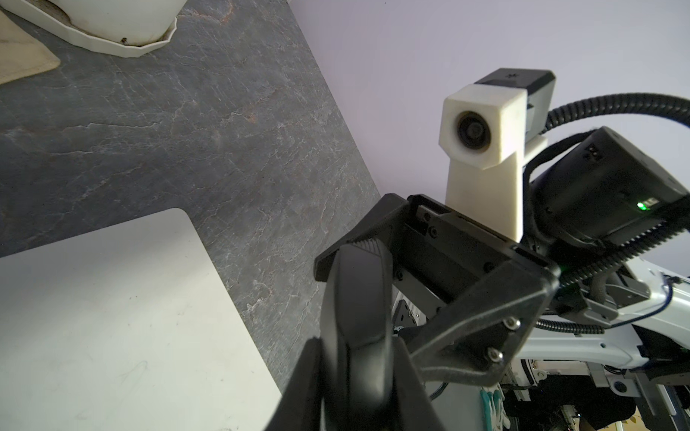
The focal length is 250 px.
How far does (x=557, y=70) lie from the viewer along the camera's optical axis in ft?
1.616

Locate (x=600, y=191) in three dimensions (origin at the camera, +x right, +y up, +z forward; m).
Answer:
(0.136, 0.012, 0.133)

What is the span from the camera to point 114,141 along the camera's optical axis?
22.0 cm

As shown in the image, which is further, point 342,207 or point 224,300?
point 342,207

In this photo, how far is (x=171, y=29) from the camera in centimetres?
28.2

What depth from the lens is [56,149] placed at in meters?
0.189

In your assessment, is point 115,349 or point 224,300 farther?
point 224,300

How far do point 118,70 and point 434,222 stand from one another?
0.317 meters

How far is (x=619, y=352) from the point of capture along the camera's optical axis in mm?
302

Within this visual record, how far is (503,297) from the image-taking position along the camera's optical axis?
101 mm

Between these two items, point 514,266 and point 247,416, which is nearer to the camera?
point 514,266

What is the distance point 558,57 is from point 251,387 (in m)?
0.717

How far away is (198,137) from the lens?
0.940ft

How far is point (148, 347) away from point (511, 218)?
253mm

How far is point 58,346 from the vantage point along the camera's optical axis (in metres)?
0.153

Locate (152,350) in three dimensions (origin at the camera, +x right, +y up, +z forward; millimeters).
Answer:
(-142, -93, 188)

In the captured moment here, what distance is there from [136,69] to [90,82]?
0.048 meters

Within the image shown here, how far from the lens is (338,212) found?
18.42 inches

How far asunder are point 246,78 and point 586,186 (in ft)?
1.377

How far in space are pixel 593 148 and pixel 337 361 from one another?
0.560 feet

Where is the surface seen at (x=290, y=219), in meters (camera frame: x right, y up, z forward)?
(-0.078, -0.005, 0.361)

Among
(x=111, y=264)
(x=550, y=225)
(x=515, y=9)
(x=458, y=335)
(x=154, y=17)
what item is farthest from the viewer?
(x=515, y=9)

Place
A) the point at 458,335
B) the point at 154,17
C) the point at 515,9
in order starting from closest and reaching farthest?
the point at 458,335 → the point at 154,17 → the point at 515,9
